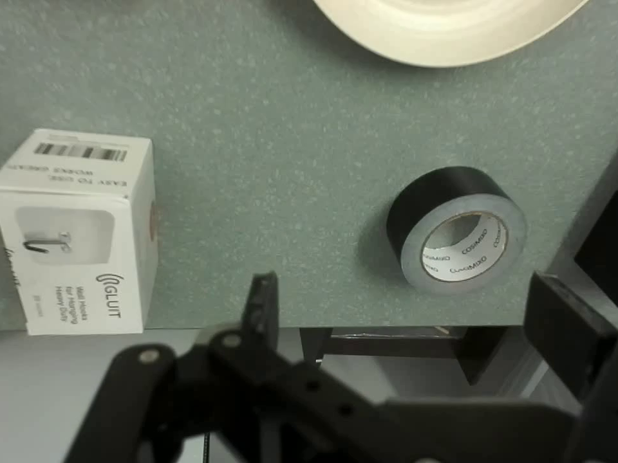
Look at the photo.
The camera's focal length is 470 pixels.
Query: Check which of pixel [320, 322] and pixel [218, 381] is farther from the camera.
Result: pixel [320, 322]
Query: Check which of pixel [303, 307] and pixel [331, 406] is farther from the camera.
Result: pixel [303, 307]
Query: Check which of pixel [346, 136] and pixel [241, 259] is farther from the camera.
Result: pixel [241, 259]
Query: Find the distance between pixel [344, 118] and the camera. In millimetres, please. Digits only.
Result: 395
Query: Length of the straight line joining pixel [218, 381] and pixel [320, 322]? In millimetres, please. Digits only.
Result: 433
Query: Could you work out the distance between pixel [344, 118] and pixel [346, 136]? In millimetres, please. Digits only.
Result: 16
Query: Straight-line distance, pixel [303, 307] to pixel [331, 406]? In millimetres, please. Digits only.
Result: 437
